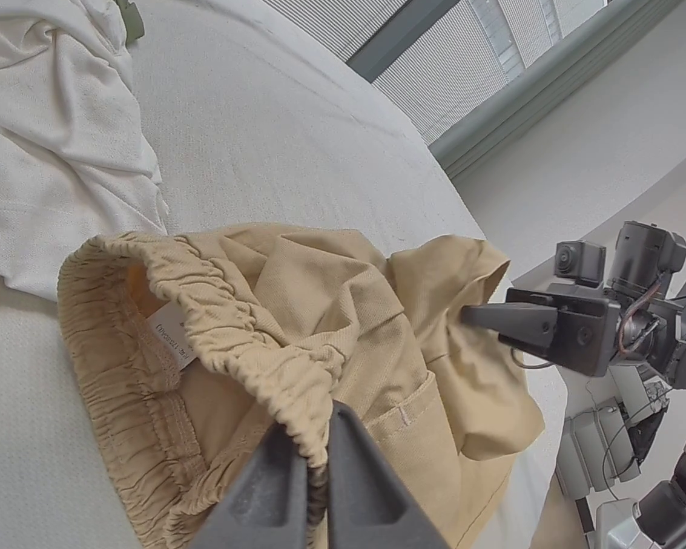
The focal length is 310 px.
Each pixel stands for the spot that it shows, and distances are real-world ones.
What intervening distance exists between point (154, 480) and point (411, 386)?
0.104m

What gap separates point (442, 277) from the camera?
0.653 feet

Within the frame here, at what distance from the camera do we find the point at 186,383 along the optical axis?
123 mm

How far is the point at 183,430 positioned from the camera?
0.115 meters

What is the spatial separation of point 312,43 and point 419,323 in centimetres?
95.9

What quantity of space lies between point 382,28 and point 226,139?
1.334 metres

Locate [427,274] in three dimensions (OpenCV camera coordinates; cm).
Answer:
(5.5, 0.0, 20.3)

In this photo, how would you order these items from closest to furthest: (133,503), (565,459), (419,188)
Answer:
(133,503) < (419,188) < (565,459)

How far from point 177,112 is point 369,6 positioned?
1.285 m

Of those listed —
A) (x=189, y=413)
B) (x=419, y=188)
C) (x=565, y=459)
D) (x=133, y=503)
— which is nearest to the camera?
(x=133, y=503)

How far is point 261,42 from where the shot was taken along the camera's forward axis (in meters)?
0.452

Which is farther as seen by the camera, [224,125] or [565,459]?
[565,459]

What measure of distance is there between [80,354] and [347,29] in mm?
1457

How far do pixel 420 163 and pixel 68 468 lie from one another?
0.956 meters

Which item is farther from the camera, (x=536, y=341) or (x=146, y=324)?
(x=536, y=341)

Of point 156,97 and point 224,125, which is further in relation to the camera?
point 224,125

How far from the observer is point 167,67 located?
0.230 meters

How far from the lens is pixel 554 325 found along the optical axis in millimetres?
194

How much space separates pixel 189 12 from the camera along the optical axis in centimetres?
31.5

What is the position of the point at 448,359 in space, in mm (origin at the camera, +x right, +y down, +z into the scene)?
(64, 51, 185)

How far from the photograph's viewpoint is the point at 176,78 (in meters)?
0.234

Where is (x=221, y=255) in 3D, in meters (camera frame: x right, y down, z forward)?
(-0.043, -0.006, 0.105)

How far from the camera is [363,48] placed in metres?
1.194
